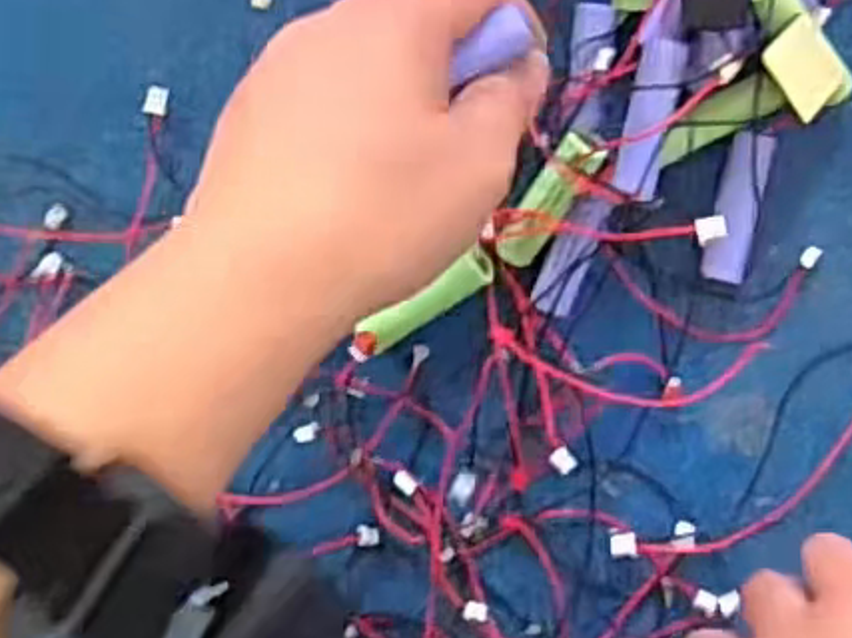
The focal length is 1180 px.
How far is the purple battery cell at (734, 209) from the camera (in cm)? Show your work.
Edge pixels: (757, 130), (719, 286)
Physical span: about 5.3 cm
Apparent span = sqrt((757 - 719)^2 + (286 - 130)^2) = 161 px
Distance = focal length * physical span / apparent span = 1180 * 5.3 / 161 = 38.8 cm
